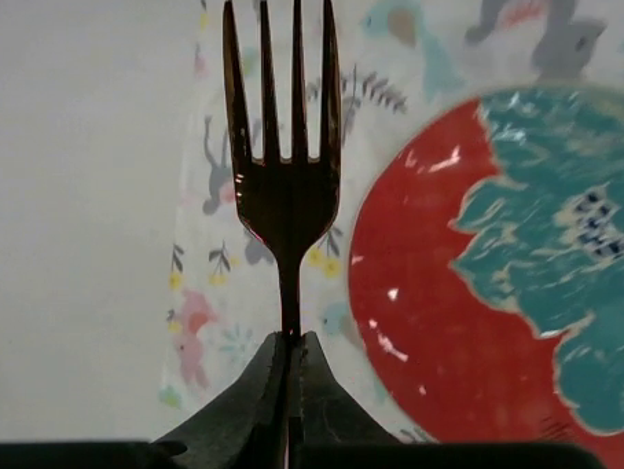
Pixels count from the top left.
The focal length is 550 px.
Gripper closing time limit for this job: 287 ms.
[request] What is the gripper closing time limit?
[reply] 287 ms
[request] What is the Euclidean distance between the point at (410, 142) and the copper-coloured fork at (287, 198)?
[reply] about 20.7 centimetres
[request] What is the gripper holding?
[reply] The gripper is holding a fork.
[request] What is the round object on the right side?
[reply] It is a red and teal plate.
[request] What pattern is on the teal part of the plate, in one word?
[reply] Floral
[request] Quick one: depth of the point at (32, 322)?
[reply] about 51.6 centimetres
[request] What's the depth to the copper-coloured fork at (287, 198)?
[reply] about 13.2 centimetres
[request] How distant is the point at (457, 123) from the point at (32, 322)?
[reply] about 43.3 centimetres
